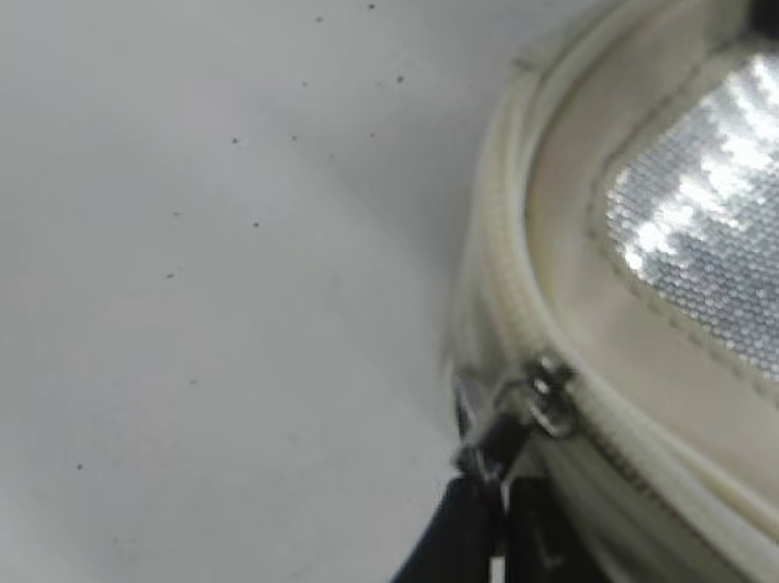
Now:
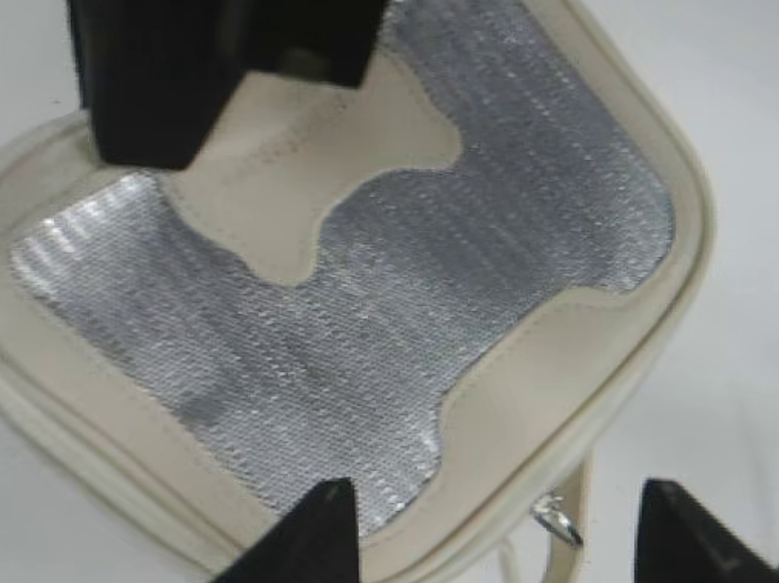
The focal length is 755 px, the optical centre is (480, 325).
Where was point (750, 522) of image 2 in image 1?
out of view
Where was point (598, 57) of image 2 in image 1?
out of view
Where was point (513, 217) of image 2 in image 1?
out of view
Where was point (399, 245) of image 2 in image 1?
out of view
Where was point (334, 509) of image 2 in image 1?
on the gripper
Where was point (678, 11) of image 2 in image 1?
out of view
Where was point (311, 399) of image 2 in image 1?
out of view
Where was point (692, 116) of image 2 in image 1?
out of view
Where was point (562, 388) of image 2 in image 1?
out of view
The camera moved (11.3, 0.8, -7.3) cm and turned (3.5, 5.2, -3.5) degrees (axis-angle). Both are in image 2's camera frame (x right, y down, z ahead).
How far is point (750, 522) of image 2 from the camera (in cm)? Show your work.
Match in image 1: out of view, so can't triangulate
Depth by eye ≈ 33.8 cm
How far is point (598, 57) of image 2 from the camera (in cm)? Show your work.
Match in image 1: out of view, so can't triangulate
Depth by eye ≈ 22.2 cm
